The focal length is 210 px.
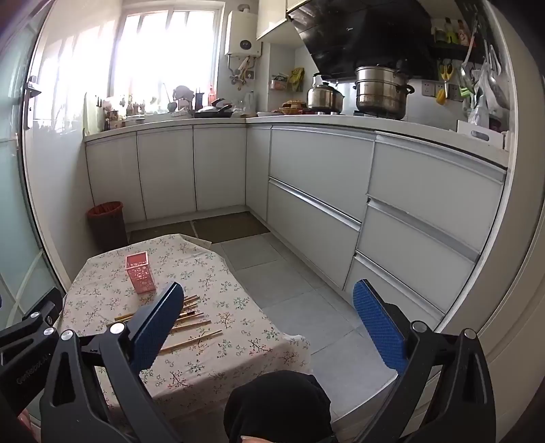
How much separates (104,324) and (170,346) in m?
0.225

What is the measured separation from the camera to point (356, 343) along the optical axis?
0.689 metres

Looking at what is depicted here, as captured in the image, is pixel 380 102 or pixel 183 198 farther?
pixel 183 198

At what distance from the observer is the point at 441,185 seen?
1.311 ft

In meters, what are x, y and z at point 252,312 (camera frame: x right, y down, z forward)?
(-0.044, 0.233, 0.530)

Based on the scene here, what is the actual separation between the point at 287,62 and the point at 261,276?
1.880 meters

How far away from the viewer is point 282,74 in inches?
59.75

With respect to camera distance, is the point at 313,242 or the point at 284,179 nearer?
the point at 313,242

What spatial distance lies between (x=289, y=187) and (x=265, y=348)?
0.847 metres

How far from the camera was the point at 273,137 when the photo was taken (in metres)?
1.160

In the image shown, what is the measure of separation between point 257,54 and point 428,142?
1.897 metres

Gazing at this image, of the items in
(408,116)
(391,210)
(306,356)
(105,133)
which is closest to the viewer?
(306,356)

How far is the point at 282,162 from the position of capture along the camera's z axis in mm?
1123

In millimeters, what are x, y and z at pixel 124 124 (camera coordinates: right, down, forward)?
(-1220, -852, 1314)

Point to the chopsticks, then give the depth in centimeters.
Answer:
(190,325), 46.6 centimeters

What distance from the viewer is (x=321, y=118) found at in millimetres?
753

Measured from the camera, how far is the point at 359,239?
73.3 cm

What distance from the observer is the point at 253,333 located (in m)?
0.467
